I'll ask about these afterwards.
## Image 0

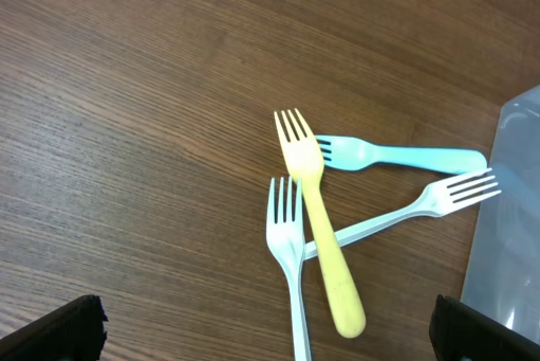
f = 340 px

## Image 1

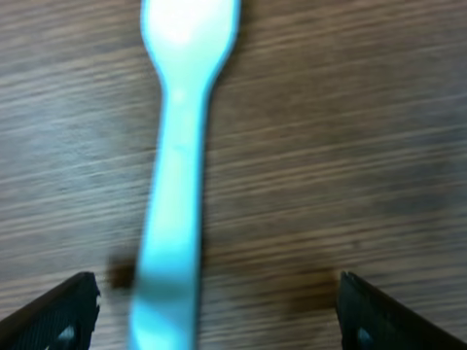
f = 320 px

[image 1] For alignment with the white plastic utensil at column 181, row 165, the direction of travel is left.
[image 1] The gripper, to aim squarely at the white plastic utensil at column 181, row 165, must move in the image up.
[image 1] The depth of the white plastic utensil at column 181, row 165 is 4 in.
